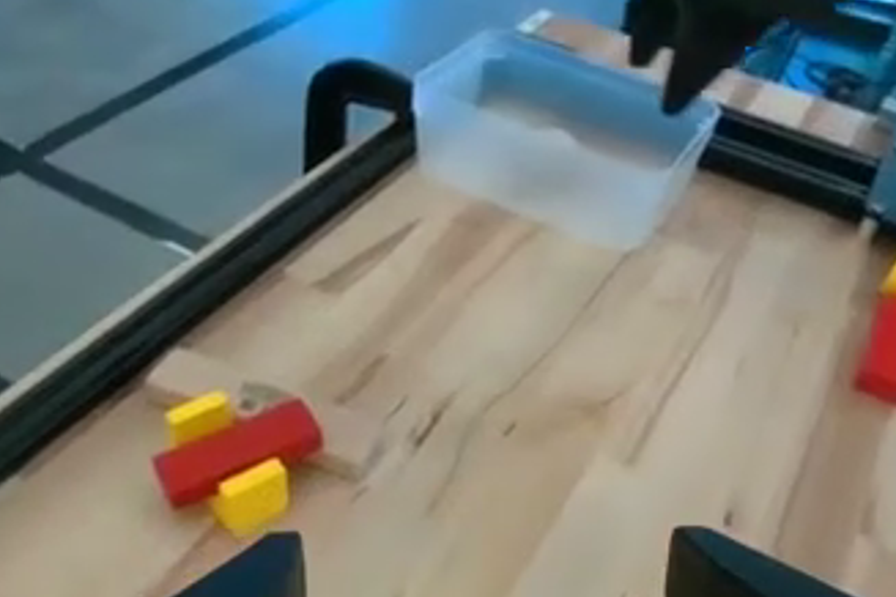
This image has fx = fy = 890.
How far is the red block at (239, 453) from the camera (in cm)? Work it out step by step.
Actual span ≈ 7.7 cm
Edge pixels: (161, 487), (315, 422)
Span in pixels = √((315 - 161)² + (487 - 422)²) = 167 px
Distance from the camera = focal length × actual span / span in pixels = 890 × 7.7 / 167 = 41.0 cm
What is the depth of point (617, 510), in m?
0.439
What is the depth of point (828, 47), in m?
2.565
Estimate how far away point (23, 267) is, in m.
1.876
